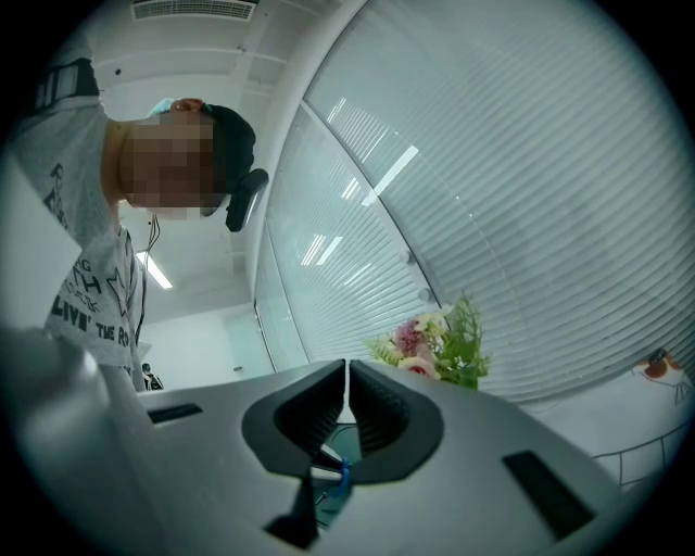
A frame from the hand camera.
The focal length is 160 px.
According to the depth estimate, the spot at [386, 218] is 45 cm from the camera.
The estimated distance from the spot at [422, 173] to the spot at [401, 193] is 8 cm.
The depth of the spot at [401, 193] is 41 cm.
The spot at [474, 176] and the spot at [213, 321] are 480 cm apart.
